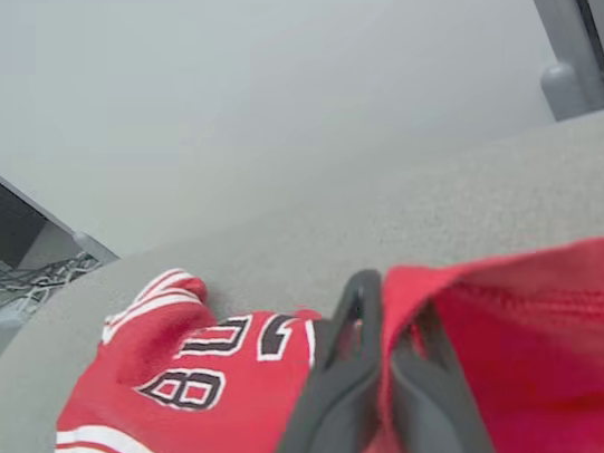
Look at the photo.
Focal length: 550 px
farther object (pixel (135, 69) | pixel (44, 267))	pixel (44, 267)
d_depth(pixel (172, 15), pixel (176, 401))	0.428 m
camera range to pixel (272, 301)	0.359 m
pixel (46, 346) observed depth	0.558 m
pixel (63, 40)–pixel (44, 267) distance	1.283 m
